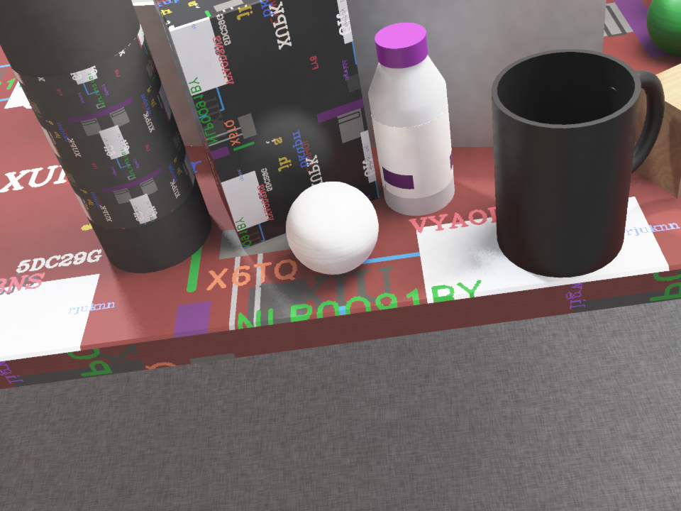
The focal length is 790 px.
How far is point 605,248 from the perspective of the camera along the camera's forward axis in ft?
1.478

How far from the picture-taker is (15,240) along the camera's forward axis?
0.573 m

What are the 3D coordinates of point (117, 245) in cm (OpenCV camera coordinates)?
(-14.5, -0.6, 51.0)

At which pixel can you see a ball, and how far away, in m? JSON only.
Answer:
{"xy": [332, 228], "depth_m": 0.454}

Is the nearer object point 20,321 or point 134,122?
point 134,122

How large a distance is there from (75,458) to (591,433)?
0.930 m

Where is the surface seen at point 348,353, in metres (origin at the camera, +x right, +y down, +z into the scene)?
(0.016, 0.191, 1.540)

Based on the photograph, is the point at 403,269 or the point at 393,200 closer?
the point at 403,269

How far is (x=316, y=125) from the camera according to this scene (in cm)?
48.5

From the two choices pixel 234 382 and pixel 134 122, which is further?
pixel 234 382

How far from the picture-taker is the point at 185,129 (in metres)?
0.615

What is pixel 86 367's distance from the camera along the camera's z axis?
1.625 feet

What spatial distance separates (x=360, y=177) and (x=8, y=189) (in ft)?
0.967

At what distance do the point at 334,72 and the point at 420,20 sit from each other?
0.260 ft

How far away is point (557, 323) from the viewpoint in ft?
4.950

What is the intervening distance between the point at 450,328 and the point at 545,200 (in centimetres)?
10.3

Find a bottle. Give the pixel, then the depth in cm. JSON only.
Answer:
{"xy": [411, 123], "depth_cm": 47.1}

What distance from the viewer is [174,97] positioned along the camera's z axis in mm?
595

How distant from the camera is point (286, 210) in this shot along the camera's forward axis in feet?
1.697
